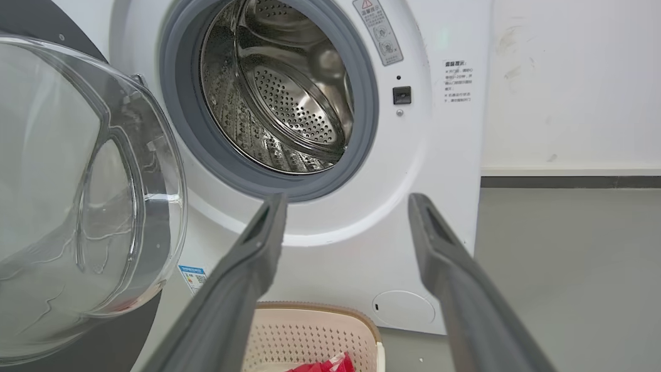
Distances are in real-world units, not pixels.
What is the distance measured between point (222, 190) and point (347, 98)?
1.265ft

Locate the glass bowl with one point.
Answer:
[36,182]

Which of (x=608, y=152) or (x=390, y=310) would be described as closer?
(x=390, y=310)

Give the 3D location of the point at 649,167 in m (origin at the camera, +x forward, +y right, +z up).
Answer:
(0.837, 0.916, 0.054)

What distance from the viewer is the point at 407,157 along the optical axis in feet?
1.412

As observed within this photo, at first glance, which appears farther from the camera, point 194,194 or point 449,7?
point 194,194

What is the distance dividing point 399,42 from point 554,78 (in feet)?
2.300

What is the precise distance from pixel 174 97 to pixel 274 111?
1.283 feet

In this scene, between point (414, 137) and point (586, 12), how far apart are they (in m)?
0.701

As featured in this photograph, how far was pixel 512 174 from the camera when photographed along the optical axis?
0.966 m

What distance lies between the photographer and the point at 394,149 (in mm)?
432

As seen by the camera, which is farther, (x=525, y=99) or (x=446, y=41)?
(x=525, y=99)

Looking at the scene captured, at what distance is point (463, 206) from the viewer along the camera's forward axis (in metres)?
0.426

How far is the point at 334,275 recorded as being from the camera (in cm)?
57.4

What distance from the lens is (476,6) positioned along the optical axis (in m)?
0.307

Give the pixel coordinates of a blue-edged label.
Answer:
(194, 276)

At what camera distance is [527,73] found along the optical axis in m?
0.828

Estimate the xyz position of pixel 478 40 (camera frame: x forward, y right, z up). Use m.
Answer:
(0.322, 0.155, 0.153)

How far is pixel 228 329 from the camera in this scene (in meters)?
0.069
